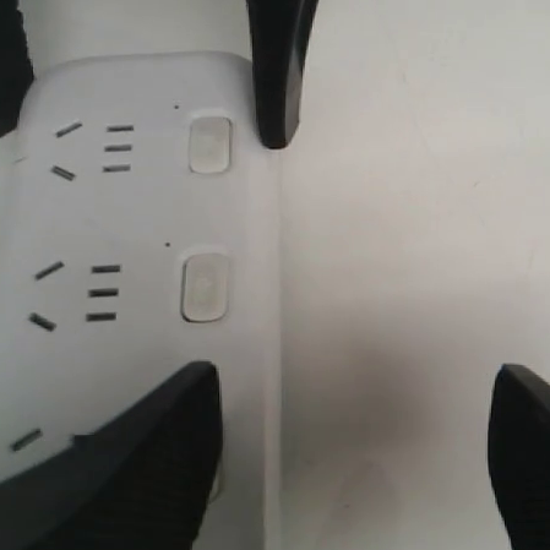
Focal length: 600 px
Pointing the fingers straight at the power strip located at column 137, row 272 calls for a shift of 55 mm left and 18 mm up.
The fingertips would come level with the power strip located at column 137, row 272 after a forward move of 46 mm.
